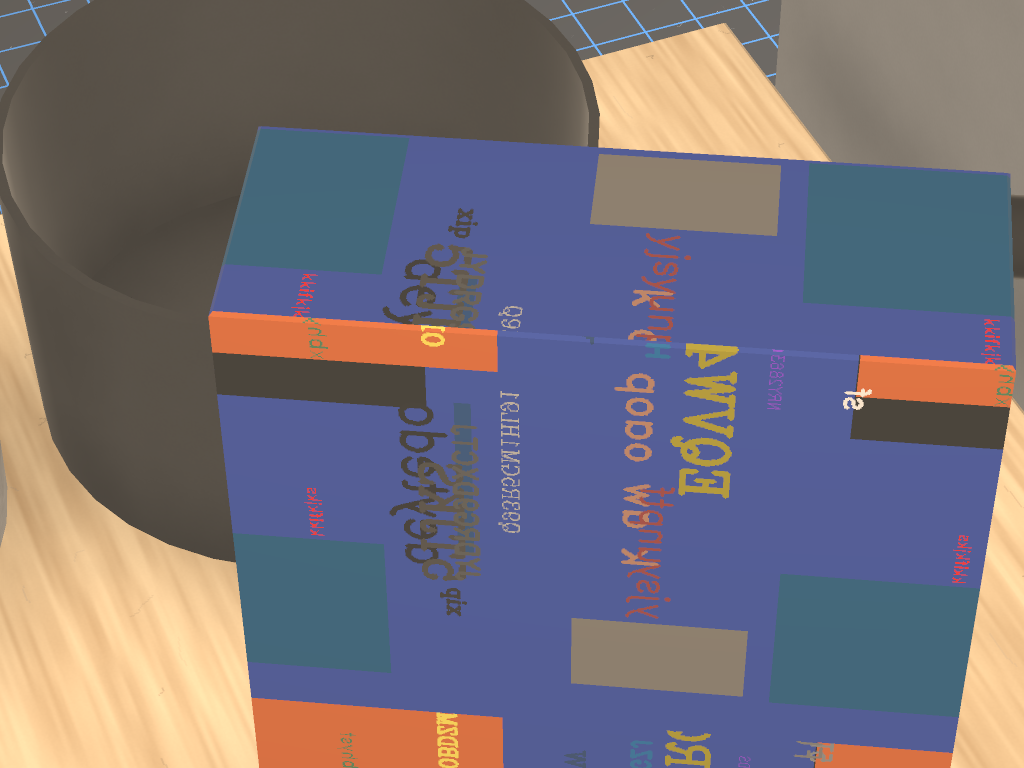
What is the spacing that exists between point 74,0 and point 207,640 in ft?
4.462

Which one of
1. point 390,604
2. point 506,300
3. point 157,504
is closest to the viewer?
point 506,300

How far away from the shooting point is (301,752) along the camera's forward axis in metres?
0.656

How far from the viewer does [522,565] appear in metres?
0.603

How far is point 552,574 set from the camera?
0.604 metres

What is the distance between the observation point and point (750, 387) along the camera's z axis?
1.832 ft

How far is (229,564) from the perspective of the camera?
80.2 centimetres

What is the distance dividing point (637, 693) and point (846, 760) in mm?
51

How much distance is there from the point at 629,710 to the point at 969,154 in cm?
32.1

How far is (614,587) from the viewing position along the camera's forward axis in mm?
604

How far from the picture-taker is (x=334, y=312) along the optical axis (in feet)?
1.836

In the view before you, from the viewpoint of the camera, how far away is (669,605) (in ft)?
1.990

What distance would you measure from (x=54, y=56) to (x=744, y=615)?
0.318 metres

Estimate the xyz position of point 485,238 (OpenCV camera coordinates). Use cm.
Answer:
(-0.5, -3.0, 57.5)

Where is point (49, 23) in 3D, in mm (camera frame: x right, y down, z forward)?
(-336, -262, 2055)

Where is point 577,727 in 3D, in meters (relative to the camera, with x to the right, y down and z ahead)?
(0.015, 0.078, 0.639)

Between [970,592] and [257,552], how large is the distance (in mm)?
152

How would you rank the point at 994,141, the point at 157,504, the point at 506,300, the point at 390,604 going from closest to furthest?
the point at 506,300
the point at 390,604
the point at 157,504
the point at 994,141

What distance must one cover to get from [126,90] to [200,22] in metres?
0.031

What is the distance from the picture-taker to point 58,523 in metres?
0.814

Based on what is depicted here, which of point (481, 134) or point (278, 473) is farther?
point (481, 134)

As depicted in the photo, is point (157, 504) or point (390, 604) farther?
point (157, 504)

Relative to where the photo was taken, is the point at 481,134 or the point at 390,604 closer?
the point at 390,604
